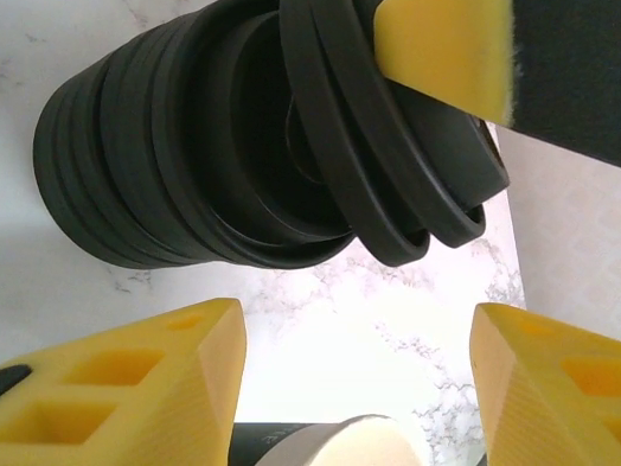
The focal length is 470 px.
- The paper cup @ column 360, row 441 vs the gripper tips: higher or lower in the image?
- lower
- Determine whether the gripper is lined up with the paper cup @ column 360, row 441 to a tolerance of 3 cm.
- no
